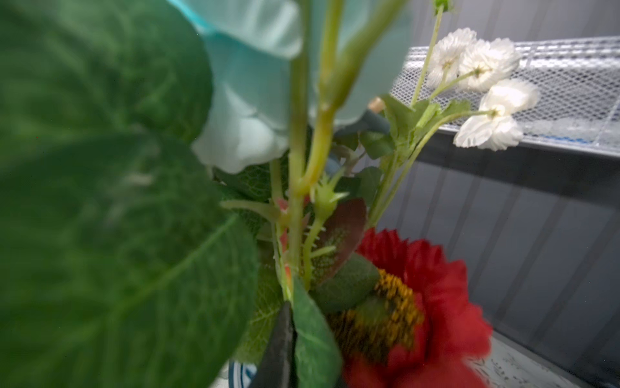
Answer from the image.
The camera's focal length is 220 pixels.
From the red bloom @ (x=453, y=337), the jaws are off to the left as seen in the photo.
the on-screen vertical direction for getting the red bloom @ (x=453, y=337) to the green stem @ (x=444, y=86) is up
In order to be centred horizontally, the green stem @ (x=444, y=86) would have to be shifted to the left.
toward the red bloom @ (x=453, y=337), the camera-relative depth direction for the green stem @ (x=444, y=86): closer
